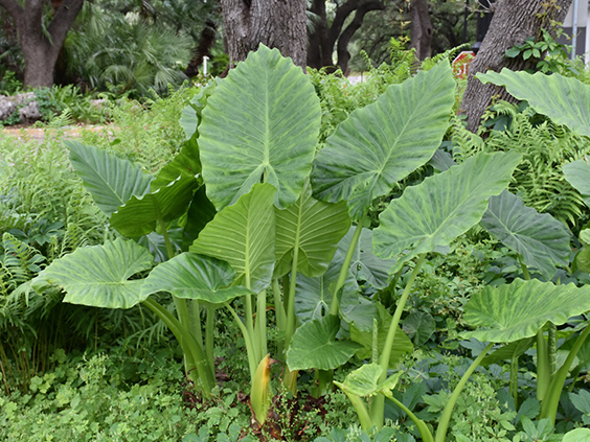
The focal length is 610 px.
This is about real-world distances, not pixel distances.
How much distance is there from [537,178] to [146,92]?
1325 centimetres

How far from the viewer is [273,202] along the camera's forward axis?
2.26 m

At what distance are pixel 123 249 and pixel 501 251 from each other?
214 cm

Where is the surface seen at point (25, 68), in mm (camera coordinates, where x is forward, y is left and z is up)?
(15283, 6533, 3706)

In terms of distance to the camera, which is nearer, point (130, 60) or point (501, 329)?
point (501, 329)

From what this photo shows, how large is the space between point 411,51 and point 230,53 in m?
1.76

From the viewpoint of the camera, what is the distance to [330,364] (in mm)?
2127

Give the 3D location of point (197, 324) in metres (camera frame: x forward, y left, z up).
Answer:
(2.64, 0.42, -0.45)

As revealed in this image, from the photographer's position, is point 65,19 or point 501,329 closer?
point 501,329

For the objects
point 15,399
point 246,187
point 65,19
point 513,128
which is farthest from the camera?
point 65,19

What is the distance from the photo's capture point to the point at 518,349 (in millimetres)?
2138

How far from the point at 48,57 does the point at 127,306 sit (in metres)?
14.9

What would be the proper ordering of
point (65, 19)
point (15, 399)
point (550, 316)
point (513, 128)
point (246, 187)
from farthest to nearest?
point (65, 19)
point (513, 128)
point (15, 399)
point (246, 187)
point (550, 316)

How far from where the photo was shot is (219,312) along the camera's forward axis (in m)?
3.34

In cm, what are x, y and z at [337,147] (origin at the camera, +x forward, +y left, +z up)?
(240, -17, 29)

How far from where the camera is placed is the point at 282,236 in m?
2.43

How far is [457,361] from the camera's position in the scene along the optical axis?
2.51 metres

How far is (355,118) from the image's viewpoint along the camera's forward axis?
7.92ft

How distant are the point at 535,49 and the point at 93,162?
3351mm

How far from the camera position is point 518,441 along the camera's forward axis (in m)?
1.95

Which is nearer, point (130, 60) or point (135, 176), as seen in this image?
point (135, 176)

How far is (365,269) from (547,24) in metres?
2.90

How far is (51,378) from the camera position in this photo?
2903 millimetres
